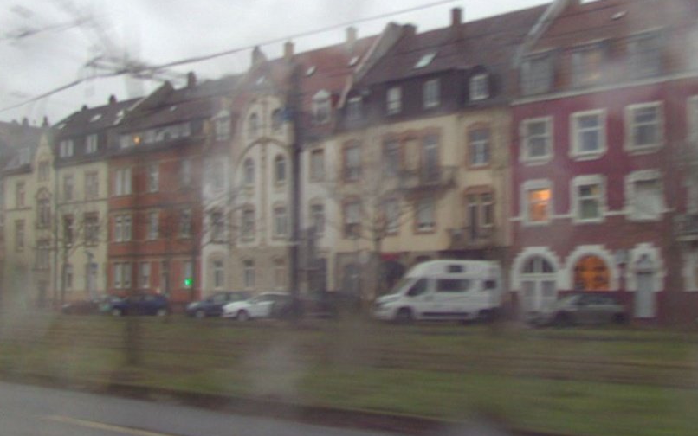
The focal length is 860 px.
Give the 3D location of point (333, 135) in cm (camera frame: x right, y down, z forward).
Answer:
(-94, -481, 5260)

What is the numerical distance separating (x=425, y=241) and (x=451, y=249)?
1.70 meters

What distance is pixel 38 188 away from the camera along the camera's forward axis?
7357cm

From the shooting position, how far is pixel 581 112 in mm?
43027

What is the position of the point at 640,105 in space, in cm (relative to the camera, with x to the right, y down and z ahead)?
(1362, -506, 4105)

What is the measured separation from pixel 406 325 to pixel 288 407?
1024 inches

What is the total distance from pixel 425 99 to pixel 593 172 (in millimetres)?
10892

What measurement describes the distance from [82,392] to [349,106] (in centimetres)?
4206

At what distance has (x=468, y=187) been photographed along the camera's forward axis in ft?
153

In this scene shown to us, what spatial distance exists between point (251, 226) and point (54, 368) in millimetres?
42600

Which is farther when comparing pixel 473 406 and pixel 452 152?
pixel 452 152

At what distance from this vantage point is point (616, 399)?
970 centimetres

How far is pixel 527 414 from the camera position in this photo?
8325 mm

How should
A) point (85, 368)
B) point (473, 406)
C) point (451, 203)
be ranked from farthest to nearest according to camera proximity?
point (451, 203) → point (85, 368) → point (473, 406)

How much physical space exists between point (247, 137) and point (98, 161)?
1627cm

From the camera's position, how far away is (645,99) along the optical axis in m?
40.9

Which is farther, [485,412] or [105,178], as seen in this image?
[105,178]

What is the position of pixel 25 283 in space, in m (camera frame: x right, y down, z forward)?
(-28.21, 5.57, 74.55)

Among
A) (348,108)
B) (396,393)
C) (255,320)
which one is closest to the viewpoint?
(396,393)

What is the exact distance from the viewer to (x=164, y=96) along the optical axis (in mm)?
72120

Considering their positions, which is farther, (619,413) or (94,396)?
(94,396)

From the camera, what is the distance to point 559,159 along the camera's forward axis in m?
43.4

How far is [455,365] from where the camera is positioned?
16227 millimetres
